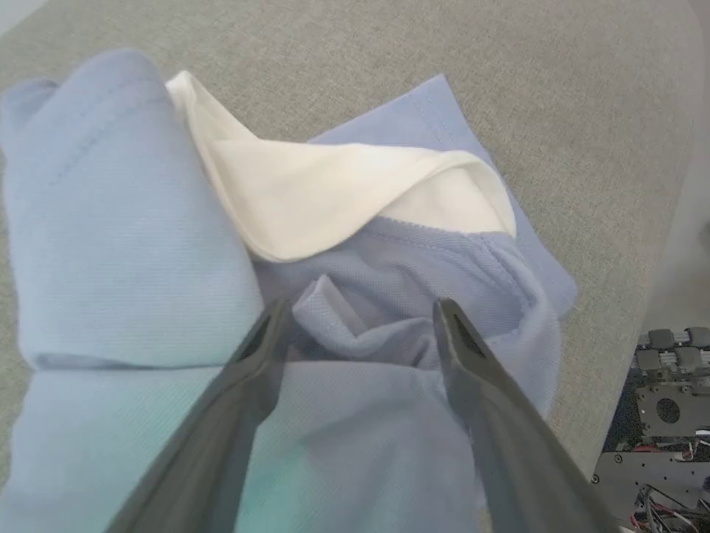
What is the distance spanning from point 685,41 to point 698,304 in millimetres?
469

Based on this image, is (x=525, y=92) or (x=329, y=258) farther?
(x=525, y=92)

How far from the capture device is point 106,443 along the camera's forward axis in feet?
0.34

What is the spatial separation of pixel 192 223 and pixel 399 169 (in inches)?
3.28

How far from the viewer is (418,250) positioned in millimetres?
151

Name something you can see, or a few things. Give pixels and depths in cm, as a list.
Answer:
- garment (126,223): 10.6 cm

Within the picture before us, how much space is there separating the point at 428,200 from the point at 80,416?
13.8 centimetres

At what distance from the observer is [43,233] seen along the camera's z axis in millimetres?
106

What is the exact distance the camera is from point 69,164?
104mm

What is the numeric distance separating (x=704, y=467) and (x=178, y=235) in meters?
0.51

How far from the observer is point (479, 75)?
22.8 cm

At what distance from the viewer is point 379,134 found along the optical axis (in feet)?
0.66

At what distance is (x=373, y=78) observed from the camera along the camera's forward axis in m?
0.23

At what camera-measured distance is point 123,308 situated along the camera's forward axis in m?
0.11

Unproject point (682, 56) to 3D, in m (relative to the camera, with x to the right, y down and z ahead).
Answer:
(0.259, -0.167, 0.259)

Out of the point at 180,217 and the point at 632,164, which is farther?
the point at 632,164

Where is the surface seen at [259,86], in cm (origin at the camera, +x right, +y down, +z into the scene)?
(-5.9, -11.0, 22.3)

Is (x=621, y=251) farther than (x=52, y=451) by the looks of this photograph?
Yes
